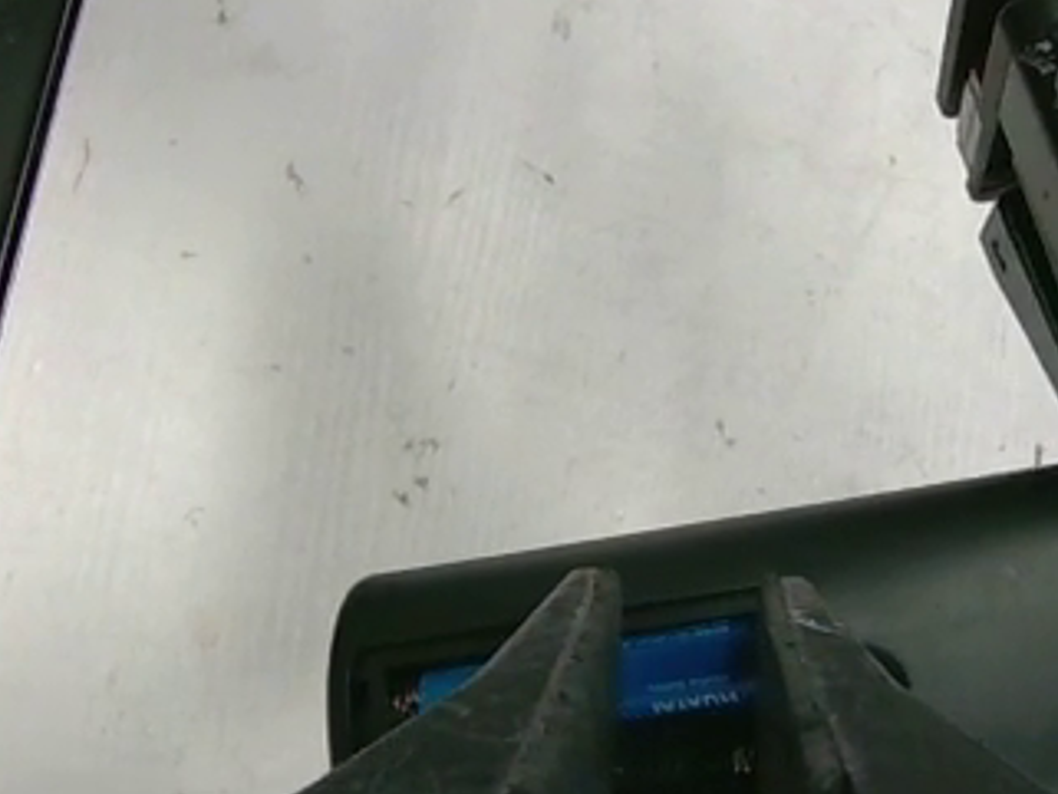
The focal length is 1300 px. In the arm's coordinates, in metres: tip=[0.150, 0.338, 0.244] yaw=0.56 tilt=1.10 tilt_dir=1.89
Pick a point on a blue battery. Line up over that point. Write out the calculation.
Blue battery: at (690, 660)
Spot straight below the gripper: (673, 611)
Error right in the image ≈ 0.002 m
Error up in the image ≈ -0.006 m
Image right, in the arm's axes = (cos(yaw), sin(yaw)) = (cos(0.56), sin(0.56)) = (0.847, 0.531)
Image up, in the arm's axes = (-sin(yaw), cos(yaw)) = (-0.531, 0.847)
Move = error right × image right + error up × image up = 0.002 × (0.847, 0.531) + (-0.006) × (-0.531, 0.847) = (0.005, -0.004) m
Target = tip + move = (0.150, 0.338) + (0.005, -0.004) = (0.155, 0.334) m
Distance to move = √(0.005² + (-0.004)²) = 0.006 m
Lined up already (within 0.02 m)? 0.006 < 0.02, so yes
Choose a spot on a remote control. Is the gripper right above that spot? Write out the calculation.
Remote control: at (980, 617)
Spot straight below the gripper: (673, 611)
Error right in the image ≈ 0.033 m
Error up in the image ≈ 0.000 m
Image right, in the arm's axes = (cos(yaw), sin(yaw)) = (cos(0.56), sin(0.56)) = (0.847, 0.531)
Image up, in the arm's axes = (-sin(yaw), cos(yaw)) = (-0.531, 0.847)
Move = error right × image right + error up × image up = 0.033 × (0.847, 0.531) + 0.000 × (-0.531, 0.847) = (0.028, 0.018) m
Target = tip + move = (0.150, 0.338) + (0.028, 0.018) = (0.178, 0.356) m
Distance to move = √(0.028² + 0.018²) = 0.033 m
Lined up (within 0.02 m)? 0.033 ≥ 0.02, so no
